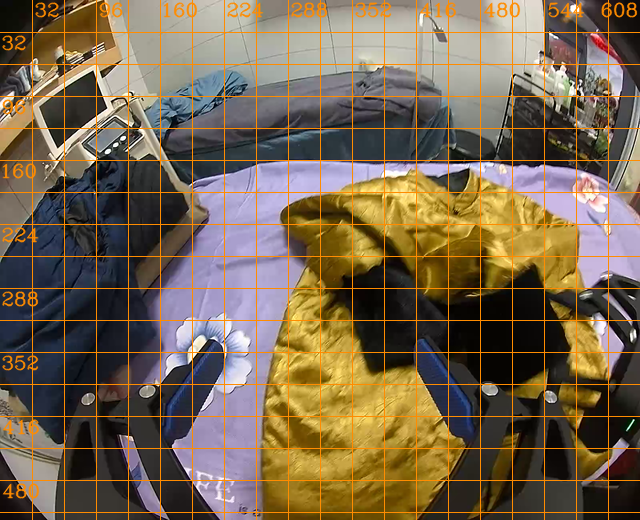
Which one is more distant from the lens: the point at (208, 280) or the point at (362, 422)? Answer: point at (208, 280)
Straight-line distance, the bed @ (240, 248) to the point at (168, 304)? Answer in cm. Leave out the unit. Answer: 16.4
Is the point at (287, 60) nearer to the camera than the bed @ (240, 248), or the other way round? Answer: bed @ (240, 248)
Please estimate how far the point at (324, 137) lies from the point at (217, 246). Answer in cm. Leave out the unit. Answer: 72.0
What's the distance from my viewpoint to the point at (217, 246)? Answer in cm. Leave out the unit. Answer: 42.4
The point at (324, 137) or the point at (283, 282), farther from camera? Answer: point at (324, 137)
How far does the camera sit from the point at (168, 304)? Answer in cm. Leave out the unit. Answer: 36.0
